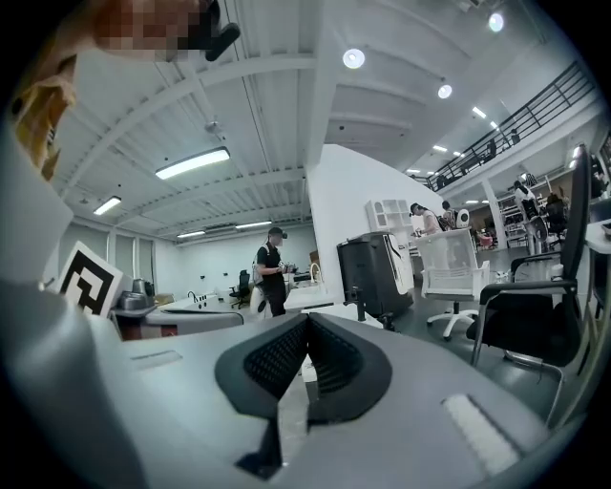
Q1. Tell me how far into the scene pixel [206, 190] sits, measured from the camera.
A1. Approx. 2.50m

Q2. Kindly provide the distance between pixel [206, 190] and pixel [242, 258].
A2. Approx. 2.93m

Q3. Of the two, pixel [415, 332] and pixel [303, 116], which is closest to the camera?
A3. Pixel [415, 332]

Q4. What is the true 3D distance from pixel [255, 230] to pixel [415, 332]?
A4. Approx. 5.22m

